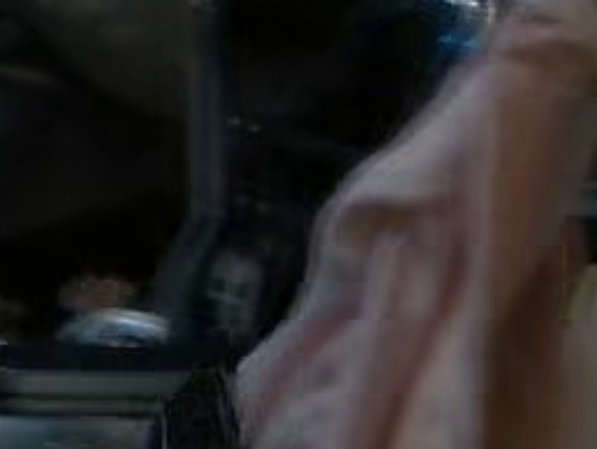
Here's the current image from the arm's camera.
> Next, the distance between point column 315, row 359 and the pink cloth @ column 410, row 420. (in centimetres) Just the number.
1.0
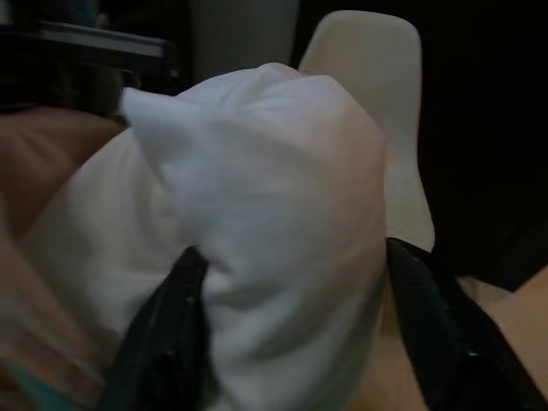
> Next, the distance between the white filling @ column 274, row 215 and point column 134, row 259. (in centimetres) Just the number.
5.0
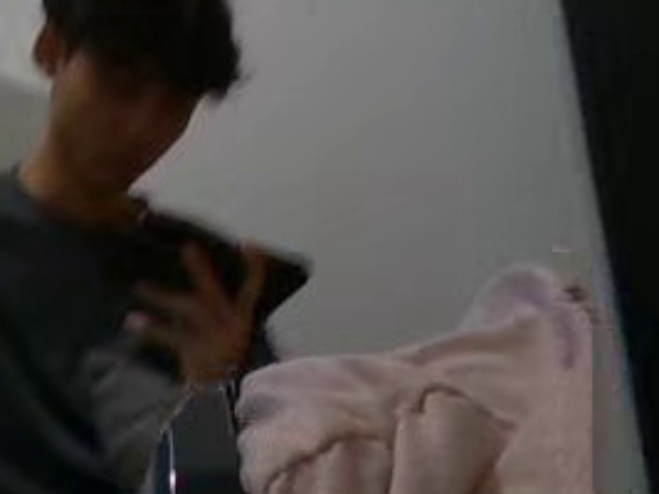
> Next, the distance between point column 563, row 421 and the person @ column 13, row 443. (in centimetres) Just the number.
86.9
